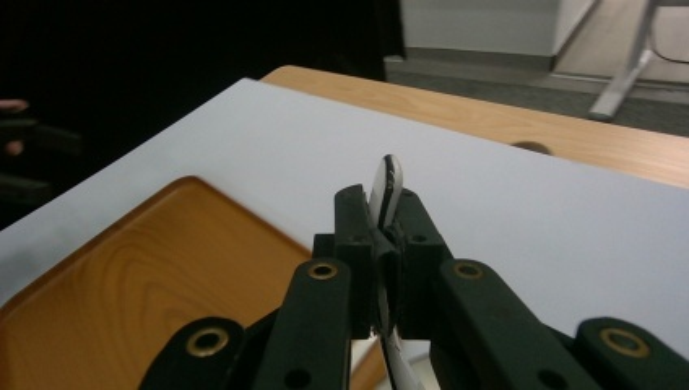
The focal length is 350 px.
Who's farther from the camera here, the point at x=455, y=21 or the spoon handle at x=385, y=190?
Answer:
point at x=455, y=21
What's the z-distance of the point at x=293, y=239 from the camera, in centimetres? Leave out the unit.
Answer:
34.9
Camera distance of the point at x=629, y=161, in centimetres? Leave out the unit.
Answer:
35.4
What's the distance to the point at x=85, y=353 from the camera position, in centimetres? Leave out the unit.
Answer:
32.2
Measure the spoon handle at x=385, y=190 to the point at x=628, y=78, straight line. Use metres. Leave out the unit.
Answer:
1.741
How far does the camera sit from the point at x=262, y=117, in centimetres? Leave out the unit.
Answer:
56.7
